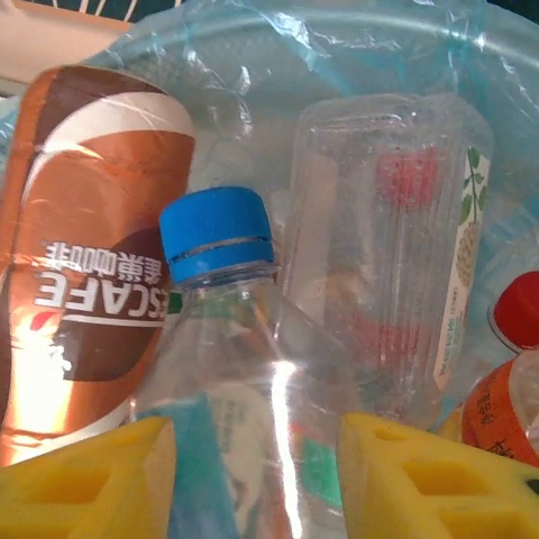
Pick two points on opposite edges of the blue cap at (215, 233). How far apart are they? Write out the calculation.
Real span ≈ 2.1 cm
Edge pixels: (206, 190), (223, 267)
Apparent span = √((223 - 206)² + (267 - 190)²) = 79 px
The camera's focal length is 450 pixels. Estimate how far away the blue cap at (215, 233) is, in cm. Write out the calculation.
Depth = focal length × real span / apparent span = 450 × 2.1 / 79 = 12.0 cm
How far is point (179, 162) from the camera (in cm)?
14.1
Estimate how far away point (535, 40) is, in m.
0.14
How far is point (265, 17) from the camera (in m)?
0.16
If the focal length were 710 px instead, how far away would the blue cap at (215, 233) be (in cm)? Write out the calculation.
Depth = focal length × real span / apparent span = 710 × 2.1 / 79 = 18.9 cm
